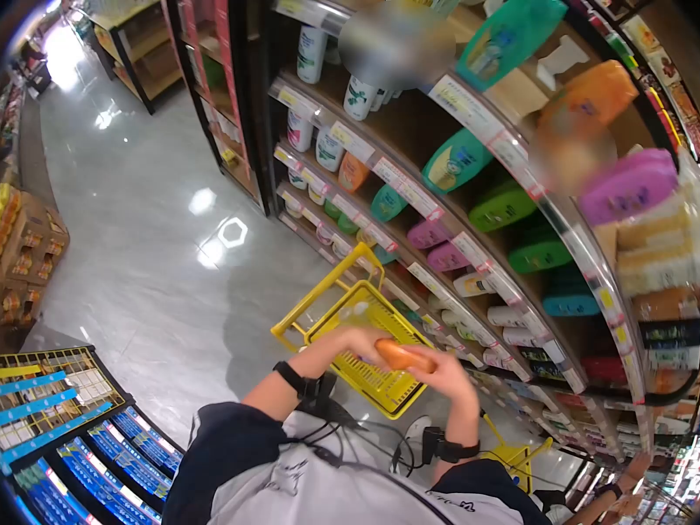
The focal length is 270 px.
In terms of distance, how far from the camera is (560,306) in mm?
443

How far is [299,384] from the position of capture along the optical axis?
36.9cm

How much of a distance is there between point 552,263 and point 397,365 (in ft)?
1.105

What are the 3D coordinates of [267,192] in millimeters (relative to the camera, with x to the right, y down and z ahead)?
(-382, -325, 1178)

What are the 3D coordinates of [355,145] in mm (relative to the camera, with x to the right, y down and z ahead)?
(8, -223, 478)

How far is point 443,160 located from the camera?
38.9cm

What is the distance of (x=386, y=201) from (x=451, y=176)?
225 mm

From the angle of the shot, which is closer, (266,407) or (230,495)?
(230,495)

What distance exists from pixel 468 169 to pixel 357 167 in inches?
11.23

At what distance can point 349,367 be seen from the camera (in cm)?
88.3

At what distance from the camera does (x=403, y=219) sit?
26.33 inches

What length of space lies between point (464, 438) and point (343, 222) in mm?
758

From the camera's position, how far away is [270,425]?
1.027 feet

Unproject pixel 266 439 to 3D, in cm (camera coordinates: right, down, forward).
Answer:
(-11.8, 24.0, 29.8)

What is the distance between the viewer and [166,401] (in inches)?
41.03

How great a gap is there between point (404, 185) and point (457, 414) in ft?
1.338

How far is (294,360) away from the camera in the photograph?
38.6 centimetres

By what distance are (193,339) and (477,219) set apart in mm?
1285

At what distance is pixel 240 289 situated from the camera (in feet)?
4.119
